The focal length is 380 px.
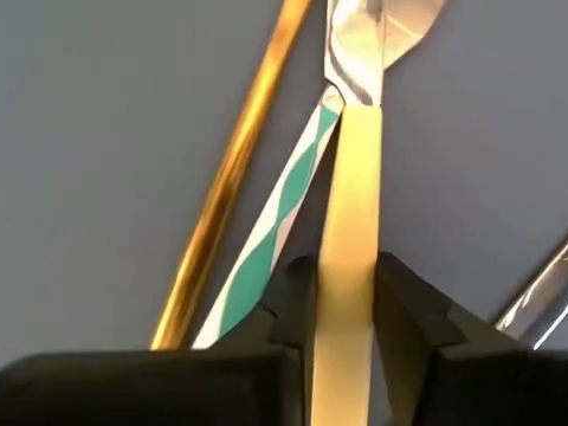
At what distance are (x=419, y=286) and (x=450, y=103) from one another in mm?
48

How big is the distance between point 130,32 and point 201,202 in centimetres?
4.4

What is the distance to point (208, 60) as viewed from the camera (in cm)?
9.5

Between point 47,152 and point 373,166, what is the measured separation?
81 millimetres

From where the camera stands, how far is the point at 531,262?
0.10 metres

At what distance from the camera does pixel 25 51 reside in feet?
0.31

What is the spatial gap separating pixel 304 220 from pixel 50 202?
0.06 m

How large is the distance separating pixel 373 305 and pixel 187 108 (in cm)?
6.8

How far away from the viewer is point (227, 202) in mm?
97

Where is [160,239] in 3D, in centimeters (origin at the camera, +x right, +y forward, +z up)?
(-3.1, 10.0, -0.7)

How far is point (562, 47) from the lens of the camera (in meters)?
0.09

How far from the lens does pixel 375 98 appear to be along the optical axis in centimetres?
9.4

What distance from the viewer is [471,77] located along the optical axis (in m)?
0.09

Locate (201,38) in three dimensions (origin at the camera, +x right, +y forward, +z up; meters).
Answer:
(-0.020, 0.095, 0.042)

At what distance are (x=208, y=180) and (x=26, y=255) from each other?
5.0 cm

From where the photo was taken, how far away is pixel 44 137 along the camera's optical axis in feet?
0.32

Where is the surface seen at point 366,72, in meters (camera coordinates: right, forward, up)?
(0.020, 0.094, 0.035)

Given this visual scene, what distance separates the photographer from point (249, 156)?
3.80 inches
